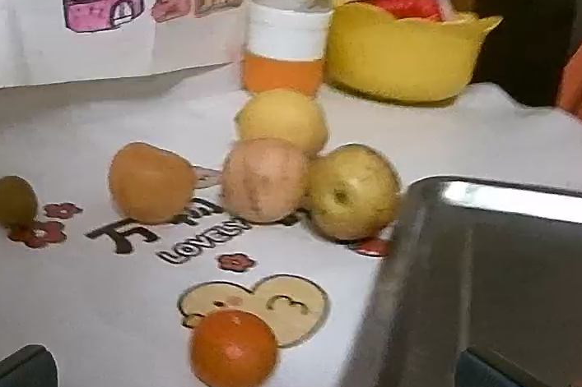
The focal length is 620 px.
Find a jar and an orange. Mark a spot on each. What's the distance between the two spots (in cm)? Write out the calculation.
Jar: pixel (287, 31), depth ≈ 56.9 cm
Orange: pixel (232, 347), depth ≈ 21.6 cm
Difference in the image plane ≈ 21.9 cm
Depth difference = 56.9 - 21.6 = 35.3 cm
Distance = √(difference in the image plane² + depth difference²) = √(21.9² + 35.3²) = 41.5 cm
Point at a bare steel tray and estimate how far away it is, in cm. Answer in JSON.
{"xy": [579, 287], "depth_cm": 30.6}
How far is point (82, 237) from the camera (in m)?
0.32
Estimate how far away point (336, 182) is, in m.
0.32
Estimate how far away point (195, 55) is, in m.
0.56
